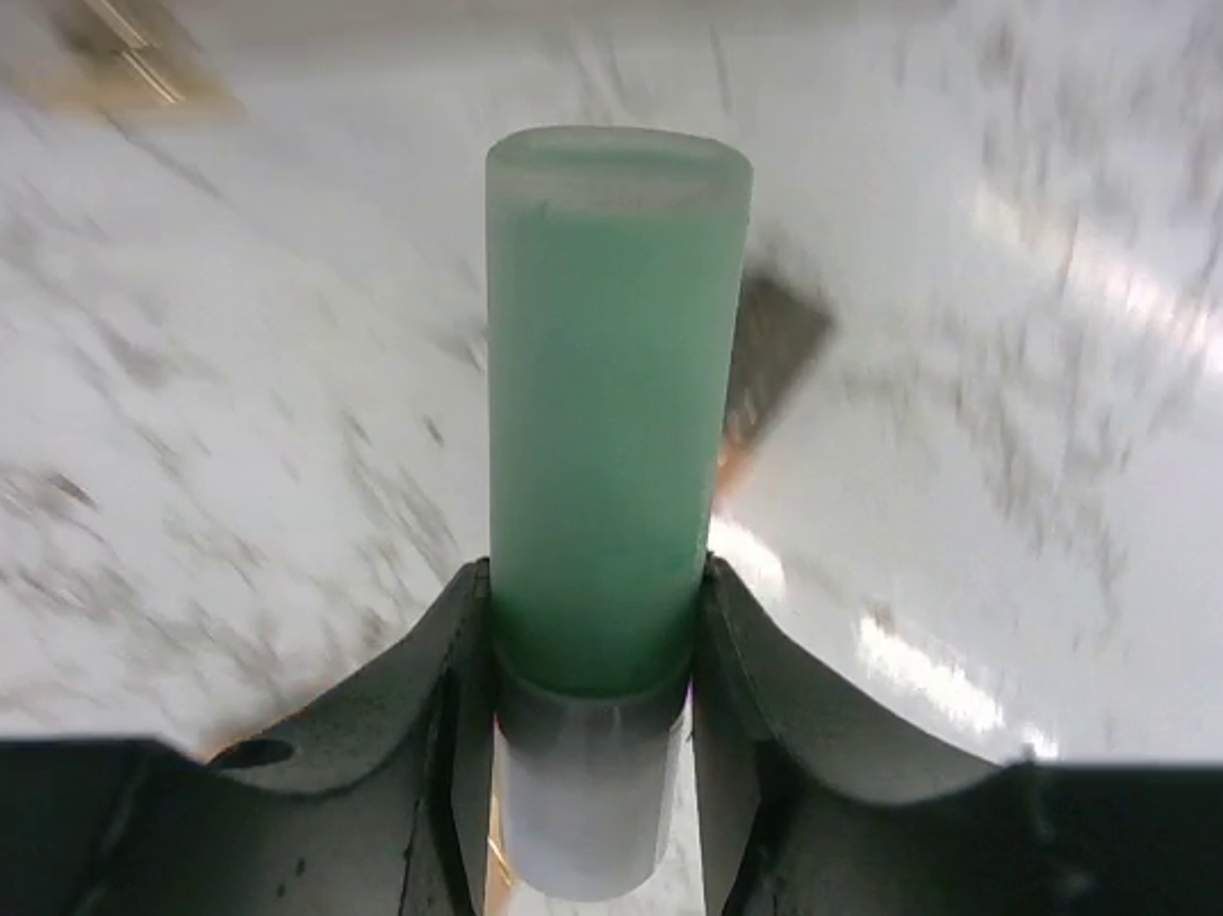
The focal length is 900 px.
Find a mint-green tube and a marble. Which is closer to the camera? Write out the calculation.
Mint-green tube: pixel (616, 226), depth ≈ 9.4 cm
Marble: pixel (181, 472), depth ≈ 34.0 cm
Compare the depths: 9.4 < 34.0
Answer: mint-green tube
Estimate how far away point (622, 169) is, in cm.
9.3
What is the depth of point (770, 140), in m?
0.269
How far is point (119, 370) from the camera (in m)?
0.337
